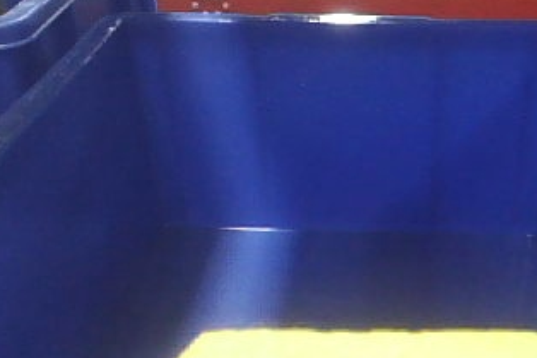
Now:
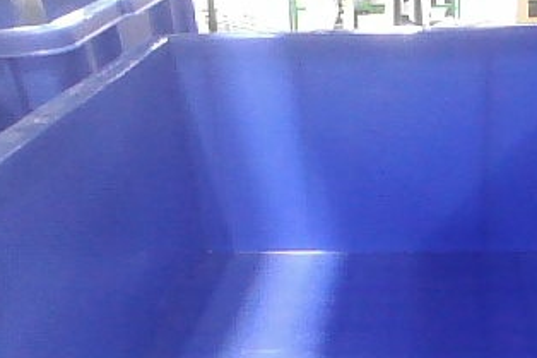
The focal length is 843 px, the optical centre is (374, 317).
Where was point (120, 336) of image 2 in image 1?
[81, 331]
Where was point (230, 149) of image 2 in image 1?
[186, 130]
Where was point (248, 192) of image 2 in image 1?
[204, 171]
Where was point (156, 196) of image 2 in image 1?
[114, 184]
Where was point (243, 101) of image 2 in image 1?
[199, 84]
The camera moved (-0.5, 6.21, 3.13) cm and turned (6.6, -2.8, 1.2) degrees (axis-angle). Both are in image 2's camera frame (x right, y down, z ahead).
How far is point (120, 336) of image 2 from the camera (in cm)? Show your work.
Same point in image 1: (81, 331)
Lens distortion: small
Without the rotation = (81, 331) rotated by (-6.6, 2.8, -1.2) degrees = (125, 433)
Disparity in y = 433 − 336 = 97 px
Pixels from centre = 433 − 317 = 116 px
Depth = (focal length × move down − pixels from centre × move ahead) ÷ disparity = (843 × 6.21 − 116 × 3.13) ÷ 97 = (5235.03 − 363.08) ÷ 97 = 4871.95 ÷ 97 = 50.2 cm
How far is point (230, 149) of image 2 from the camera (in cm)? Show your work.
Same point in image 1: (186, 130)
Lens distortion: small
Without the rotation = (186, 130) rotated by (-6.6, 2.8, -1.2) degrees = (229, 234)
Disparity in y = 234 − 149 = 85 px
Pixels from centre = 234 − 317 = -83 px
Depth = (focal length × move down − pixels from centre × move ahead) ÷ disparity = (843 × 6.21 − (-83) × 3.13) ÷ 85 = (5235.03 − (-259.79)) ÷ 85 = 5494.82 ÷ 85 = 64.6 cm
